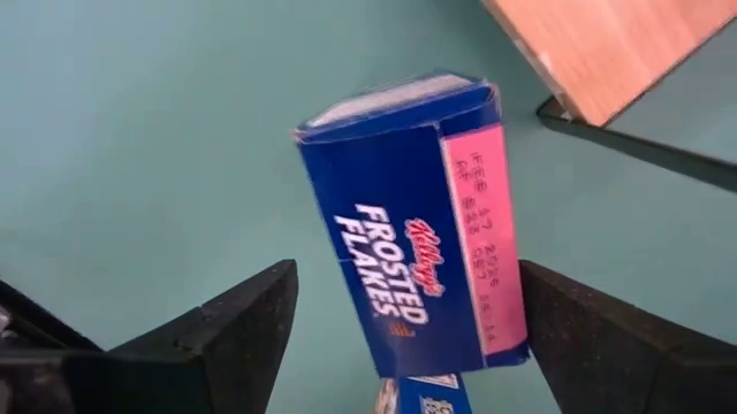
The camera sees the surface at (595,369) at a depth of 7.2 cm.
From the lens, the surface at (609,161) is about 20.5 cm away.
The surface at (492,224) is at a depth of 8.3 cm.
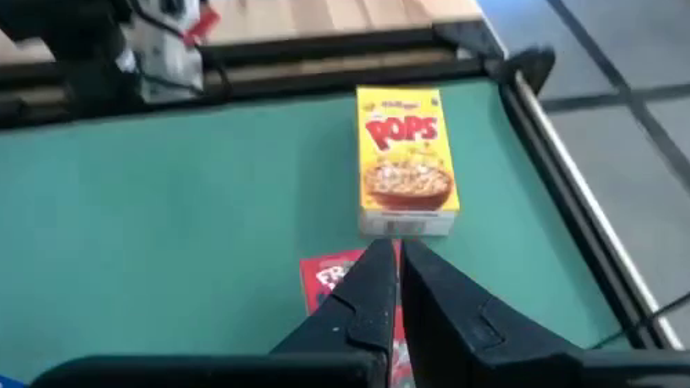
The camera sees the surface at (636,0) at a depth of 186.6 cm.
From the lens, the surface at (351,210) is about 34.1 cm away.
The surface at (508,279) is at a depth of 31.7 cm.
